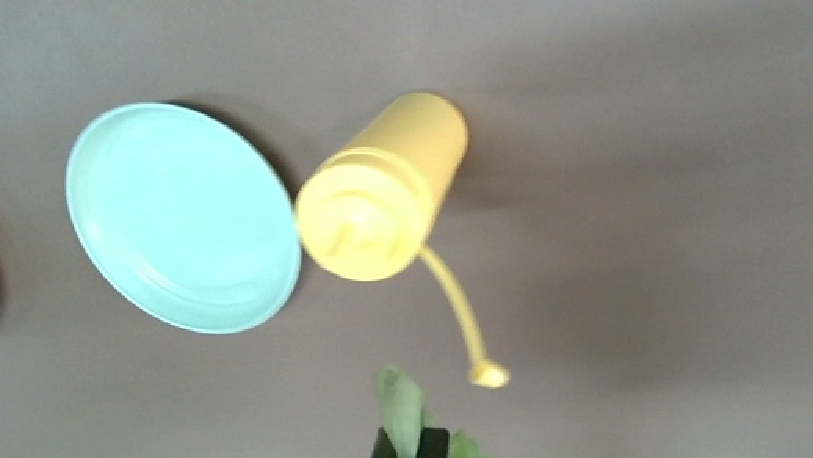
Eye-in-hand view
**If you ran a tape measure from the lens to each object, which of the ruffled green lettuce leaf or the yellow squeeze bottle at pixel (383, 189) would give the smaller reading?**
the ruffled green lettuce leaf

**In top-left-origin pixel coordinates, would checking whether the y of the ruffled green lettuce leaf exceeds the y of the yellow squeeze bottle at pixel (383, 189) return true?**
yes

**Where, left or right, would the mint-green plate at pixel (185, 218) be in a left-right mirrored copy of the picture?**
right

